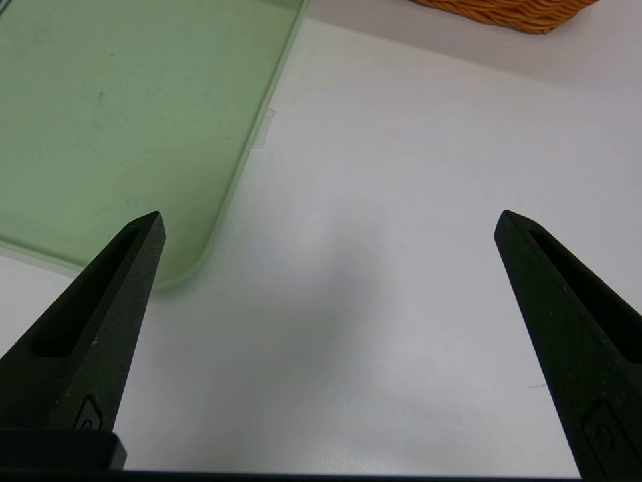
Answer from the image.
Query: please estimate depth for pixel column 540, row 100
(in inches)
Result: The depth is 12.1 inches.
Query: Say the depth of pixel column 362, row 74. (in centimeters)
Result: Somewhere near 30.1 centimeters.
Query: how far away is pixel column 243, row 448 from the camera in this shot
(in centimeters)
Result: Estimated at 21.3 centimeters.
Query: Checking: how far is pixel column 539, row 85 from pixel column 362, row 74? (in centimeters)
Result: They're about 12.4 centimeters apart.
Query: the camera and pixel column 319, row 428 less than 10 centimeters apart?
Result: no
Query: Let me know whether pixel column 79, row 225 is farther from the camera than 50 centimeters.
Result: no
